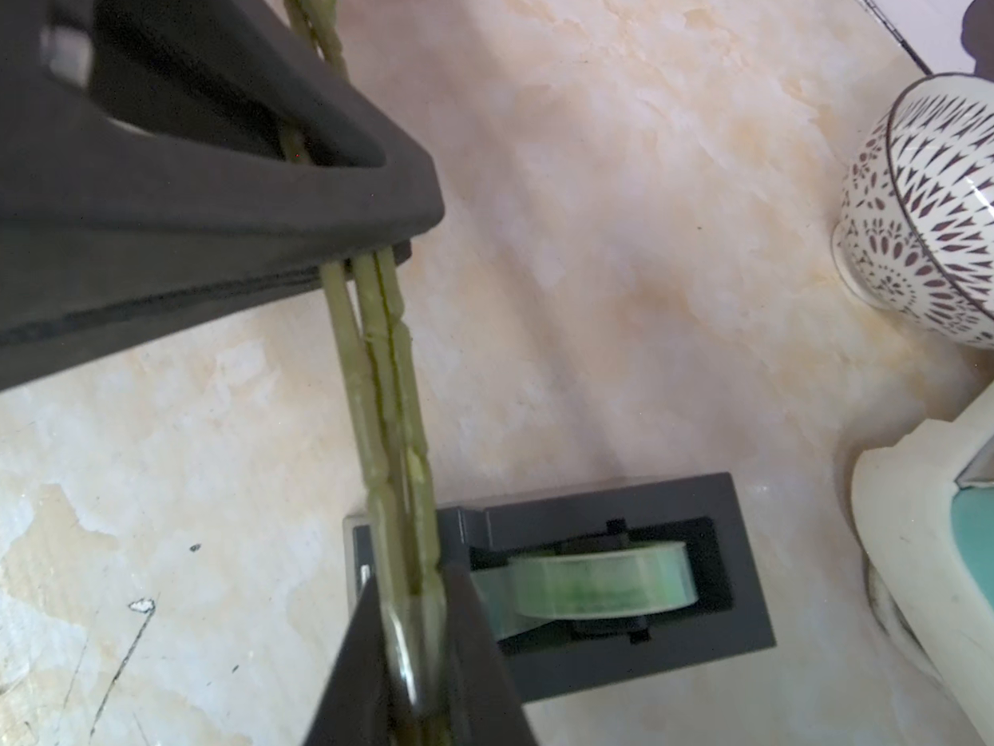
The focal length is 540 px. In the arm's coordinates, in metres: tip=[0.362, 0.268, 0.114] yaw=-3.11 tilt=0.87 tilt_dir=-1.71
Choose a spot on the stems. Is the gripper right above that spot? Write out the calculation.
Stems: at (384, 417)
Going straight down, the gripper lands at: (422, 603)
Error right in the picture ≈ -0.010 m
Error up in the picture ≈ 0.027 m
Picture right, in the arm's axes = (cos(yaw), sin(yaw)) = (cos(-3.11), sin(-3.11)) = (-1.000, -0.032)
Picture up, in the arm's axes = (-sin(yaw), cos(yaw)) = (0.032, -1.000)
Move = error right · picture right + error up · picture up = -0.010 · (-1.000, -0.032) + 0.027 · (0.032, -1.000) = (0.011, -0.027) m
New position = tip + move = (0.362, 0.268) + (0.011, -0.027) = (0.373, 0.241) m
Length of the move = √(0.011² + (-0.027)²) = 0.029 m
Lined up (within 0.02 m)? 0.029 ≥ 0.02, so no
